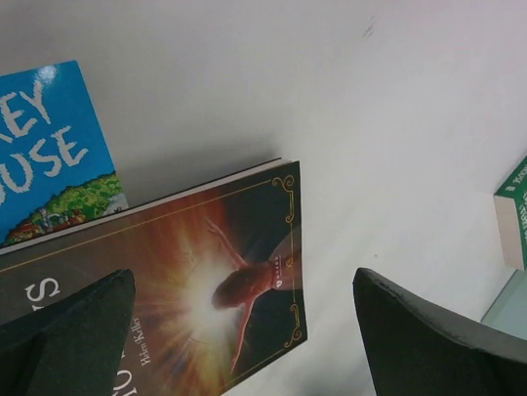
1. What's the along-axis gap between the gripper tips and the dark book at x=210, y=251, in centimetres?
5
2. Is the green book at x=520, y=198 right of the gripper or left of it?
right
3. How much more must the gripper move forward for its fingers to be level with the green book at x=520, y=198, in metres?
0.22
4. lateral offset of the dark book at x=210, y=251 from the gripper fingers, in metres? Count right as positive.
-0.02
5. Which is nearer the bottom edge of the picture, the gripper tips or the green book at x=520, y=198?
the gripper tips
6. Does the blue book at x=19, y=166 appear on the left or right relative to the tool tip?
left
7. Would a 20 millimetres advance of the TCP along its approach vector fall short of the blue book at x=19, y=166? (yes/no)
yes
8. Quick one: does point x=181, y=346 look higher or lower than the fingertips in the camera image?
lower
